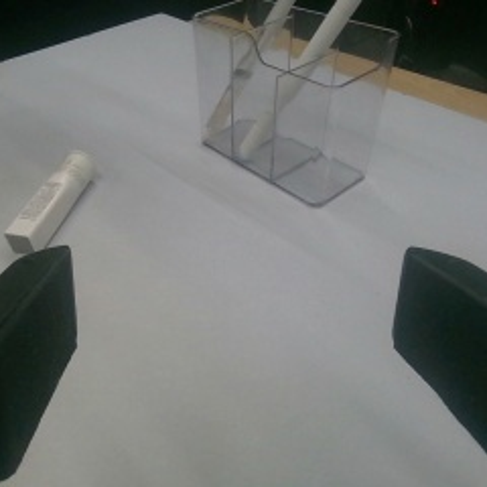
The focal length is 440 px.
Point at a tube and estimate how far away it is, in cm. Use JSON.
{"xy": [49, 201], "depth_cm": 29.1}
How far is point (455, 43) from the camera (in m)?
1.769
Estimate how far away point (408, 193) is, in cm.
30.9
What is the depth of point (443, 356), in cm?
8.2
